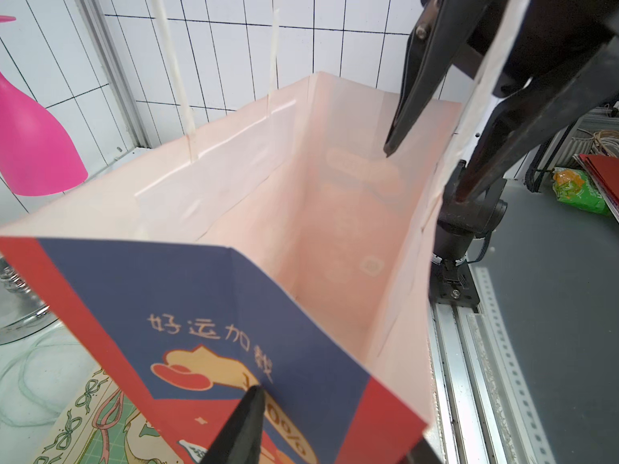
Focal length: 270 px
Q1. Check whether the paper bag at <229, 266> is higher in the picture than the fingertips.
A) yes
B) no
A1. A

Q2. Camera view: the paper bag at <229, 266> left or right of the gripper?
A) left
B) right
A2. A

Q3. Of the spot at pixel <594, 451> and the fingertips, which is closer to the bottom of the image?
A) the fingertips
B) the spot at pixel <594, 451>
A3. B

